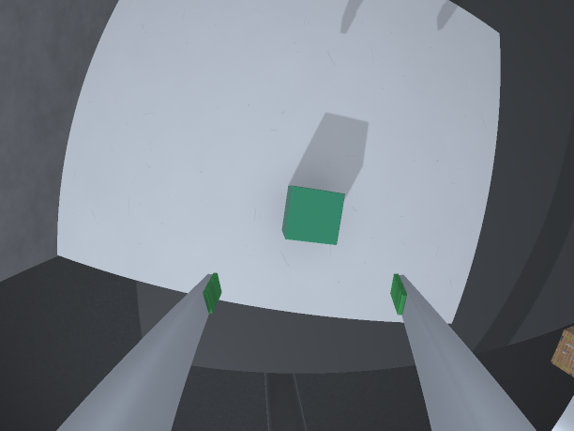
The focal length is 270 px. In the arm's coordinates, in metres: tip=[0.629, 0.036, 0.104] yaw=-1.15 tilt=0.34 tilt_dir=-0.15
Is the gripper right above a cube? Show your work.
Cube: pixel (312, 215)
Spot straight below the gripper: (284, 235)
Error right in the image ≈ 0.018 m
Error up in the image ≈ 0.021 m
Image right, in the arm's axes = (cos(yaw), sin(yaw)) = (cos(-1.15), sin(-1.15)) = (0.408, -0.913)
Image up, in the arm's axes = (-sin(yaw), cos(yaw)) = (0.913, 0.408)
Move = error right * image right + error up * image up = 0.018 * (0.408, -0.913) + 0.021 * (0.913, 0.408) = (0.027, -0.008) m
Goal = tip + move = (0.629, 0.036) + (0.027, -0.008) = (0.656, 0.028) m
Length of the move = sqrt(0.027^2 + (-0.008)^2) = 0.028 m
Lined up (within 0.02 m)? 0.028 >= 0.02, so no
